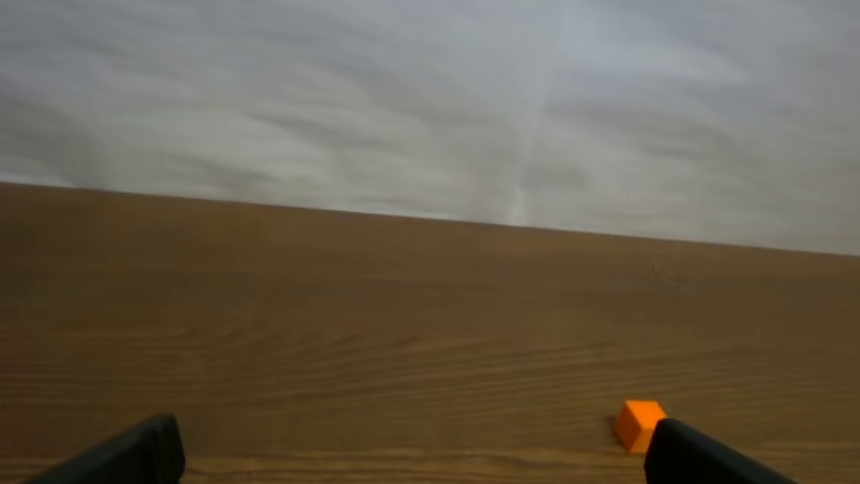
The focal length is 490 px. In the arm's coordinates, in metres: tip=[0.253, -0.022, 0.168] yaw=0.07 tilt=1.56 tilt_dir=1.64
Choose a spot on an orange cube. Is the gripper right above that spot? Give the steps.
Orange cube: pixel (638, 424)
Spot straight below the gripper: below the picture
Error right in the picture ≈ 0.175 m
Error up in the picture ≈ 0.191 m
Picture right, in the arm's axes = (cos(yaw), sin(yaw)) = (cos(0.07), sin(0.07)) = (0.998, 0.070)
Picture up, in the arm's axes = (-sin(yaw), cos(yaw)) = (-0.070, 0.998)
Move = error right × picture right + error up × picture up = 0.175 × (0.998, 0.070) + 0.191 × (-0.070, 0.998) = (0.161, 0.203) m
New position = tip + move = (0.253, -0.022) + (0.161, 0.203) = (0.414, 0.181) m
Length of the move = √(0.161² + 0.203²) = 0.259 m
Lined up (within 0.02 m)? 0.259 ≥ 0.02, so no
